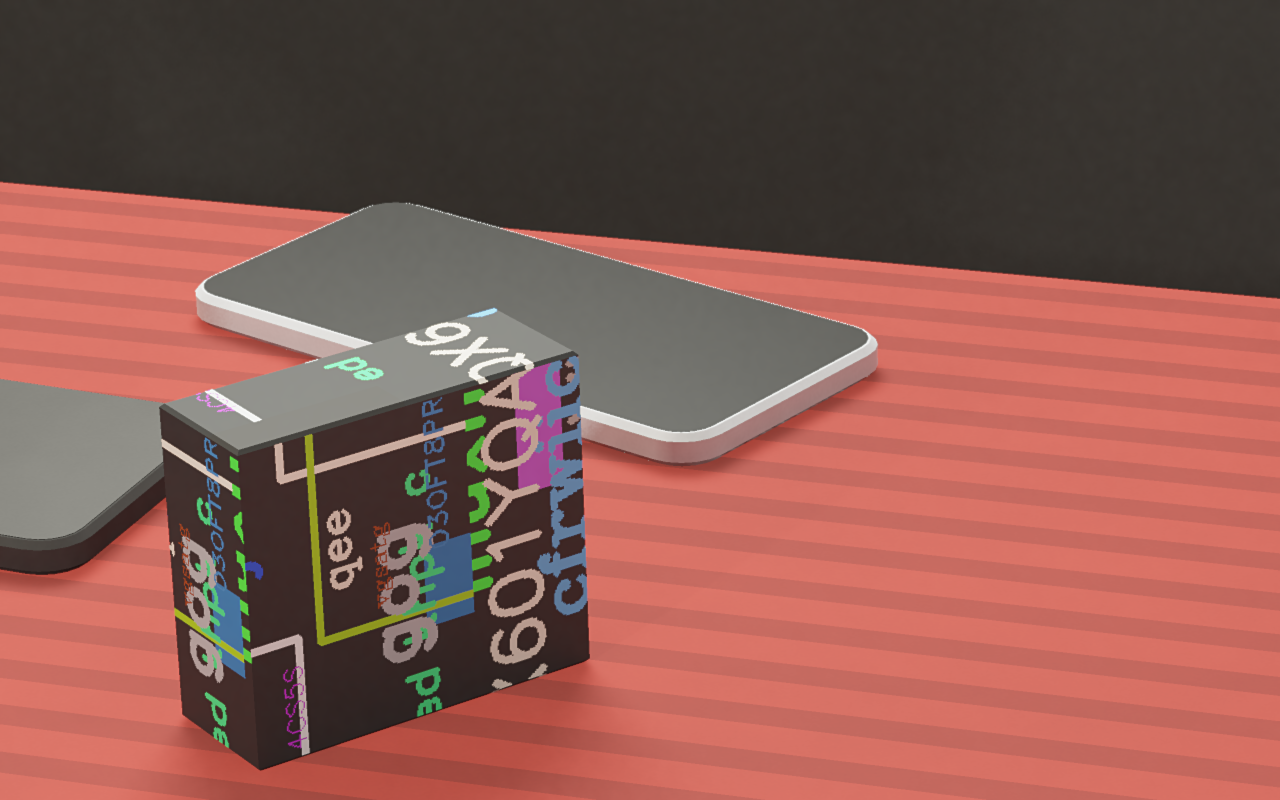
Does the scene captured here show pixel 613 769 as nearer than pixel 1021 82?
Yes

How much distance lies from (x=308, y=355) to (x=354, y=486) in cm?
20.3

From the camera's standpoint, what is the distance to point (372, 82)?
159.3 cm

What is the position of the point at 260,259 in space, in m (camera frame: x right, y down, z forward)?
(-0.092, -0.034, 1.175)

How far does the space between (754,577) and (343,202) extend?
0.613 m

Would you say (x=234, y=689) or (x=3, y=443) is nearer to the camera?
(x=234, y=689)

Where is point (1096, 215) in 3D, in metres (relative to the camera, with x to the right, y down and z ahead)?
(0.144, -0.058, 1.532)

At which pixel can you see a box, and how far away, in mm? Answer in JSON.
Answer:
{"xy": [376, 535], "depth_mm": 946}

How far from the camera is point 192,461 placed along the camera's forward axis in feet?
3.077

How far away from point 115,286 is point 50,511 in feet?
0.488

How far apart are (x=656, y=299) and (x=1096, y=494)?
0.137m

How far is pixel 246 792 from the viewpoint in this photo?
94.1cm

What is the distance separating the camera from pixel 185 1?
5.260 ft

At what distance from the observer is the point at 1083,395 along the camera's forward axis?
3.626ft

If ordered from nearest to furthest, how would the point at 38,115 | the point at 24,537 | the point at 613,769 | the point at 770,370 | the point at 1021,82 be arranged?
the point at 613,769, the point at 24,537, the point at 770,370, the point at 1021,82, the point at 38,115

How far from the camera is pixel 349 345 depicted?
112.8 centimetres

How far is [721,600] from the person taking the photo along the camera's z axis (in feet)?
3.324

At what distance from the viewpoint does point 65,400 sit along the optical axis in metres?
1.099
